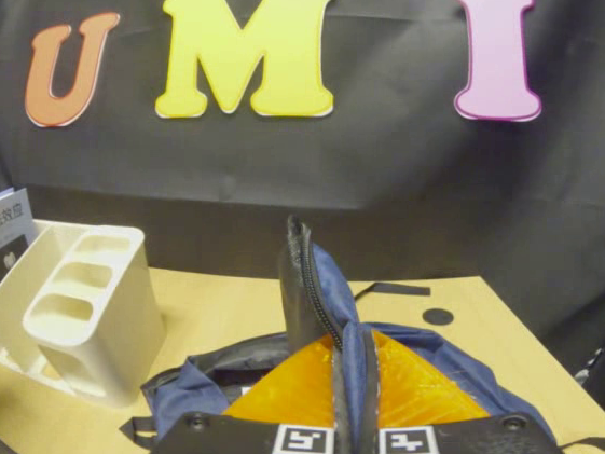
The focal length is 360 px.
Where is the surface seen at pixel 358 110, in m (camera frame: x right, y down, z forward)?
(0.092, -0.224, 0.566)

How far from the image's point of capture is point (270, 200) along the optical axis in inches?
25.43

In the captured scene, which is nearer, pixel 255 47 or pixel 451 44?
pixel 451 44

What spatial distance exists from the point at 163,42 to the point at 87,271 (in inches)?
20.26

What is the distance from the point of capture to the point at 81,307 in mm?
369

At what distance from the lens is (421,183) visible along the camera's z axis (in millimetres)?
591

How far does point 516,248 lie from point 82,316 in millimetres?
749

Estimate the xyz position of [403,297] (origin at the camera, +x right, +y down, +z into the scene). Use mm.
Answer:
(191, 153, 647)

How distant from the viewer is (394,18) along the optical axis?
50.0 centimetres

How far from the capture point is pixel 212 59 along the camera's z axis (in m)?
0.59

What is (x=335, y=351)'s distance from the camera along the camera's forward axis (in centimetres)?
12.4

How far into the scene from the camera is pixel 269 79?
0.58m

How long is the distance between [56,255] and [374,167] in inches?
22.67

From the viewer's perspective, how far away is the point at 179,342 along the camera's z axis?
1.660ft

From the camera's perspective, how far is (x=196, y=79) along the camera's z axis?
60.7cm

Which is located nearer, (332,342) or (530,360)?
(332,342)

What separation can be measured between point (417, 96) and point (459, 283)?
1.432ft

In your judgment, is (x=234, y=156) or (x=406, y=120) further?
(x=234, y=156)

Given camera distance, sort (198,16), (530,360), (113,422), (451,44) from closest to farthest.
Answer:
(113,422)
(530,360)
(451,44)
(198,16)

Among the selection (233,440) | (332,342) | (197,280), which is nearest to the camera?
(233,440)

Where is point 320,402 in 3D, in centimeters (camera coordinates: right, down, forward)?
(0.4, 5.7, 9.1)

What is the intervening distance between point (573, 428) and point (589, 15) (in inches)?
30.95

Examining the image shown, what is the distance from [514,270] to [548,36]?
1.737 feet
